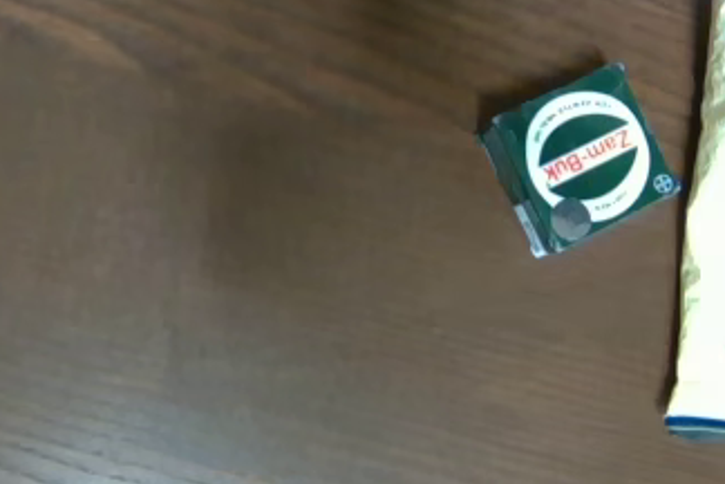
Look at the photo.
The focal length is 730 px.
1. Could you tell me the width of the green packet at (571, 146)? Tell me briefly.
I'd estimate 6.6 centimeters.
